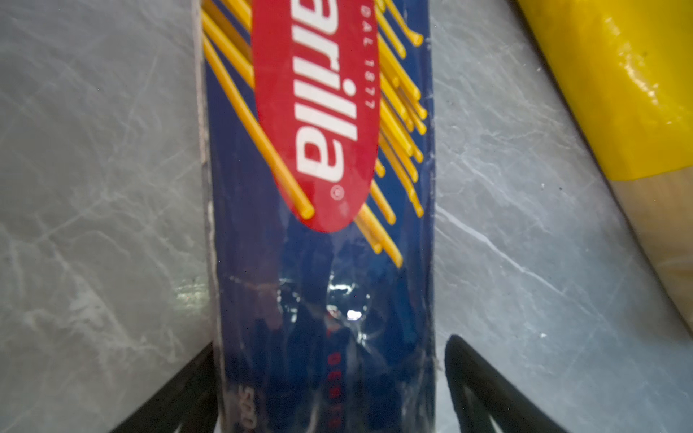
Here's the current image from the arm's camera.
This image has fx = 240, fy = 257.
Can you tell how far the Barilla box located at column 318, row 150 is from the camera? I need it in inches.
about 2.3 inches
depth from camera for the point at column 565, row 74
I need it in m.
about 0.108 meters
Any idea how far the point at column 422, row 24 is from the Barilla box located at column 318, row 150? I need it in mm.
about 54 millimeters
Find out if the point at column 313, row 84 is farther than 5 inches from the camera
no
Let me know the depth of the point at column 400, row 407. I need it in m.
about 0.066 meters
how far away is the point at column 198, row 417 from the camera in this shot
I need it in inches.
about 3.1 inches
